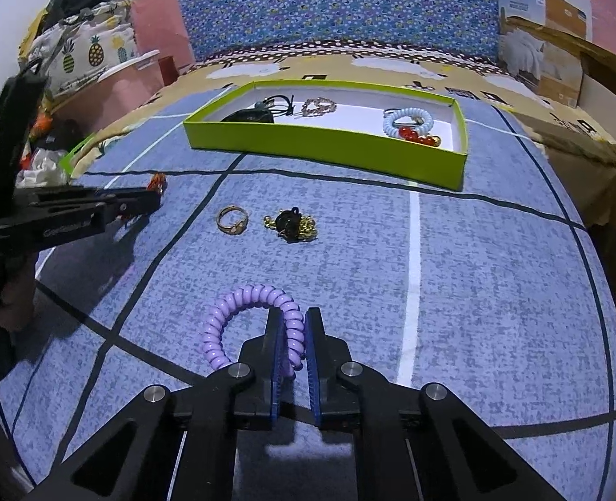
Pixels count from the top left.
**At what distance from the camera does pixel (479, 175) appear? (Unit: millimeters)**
about 201 mm

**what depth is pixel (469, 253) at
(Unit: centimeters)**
about 15.0 cm

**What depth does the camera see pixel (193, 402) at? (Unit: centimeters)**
about 6.6 cm

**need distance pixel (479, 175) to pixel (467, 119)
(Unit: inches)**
about 5.6 in

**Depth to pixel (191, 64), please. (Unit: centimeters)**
about 118.3 cm

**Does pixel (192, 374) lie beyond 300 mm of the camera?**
no

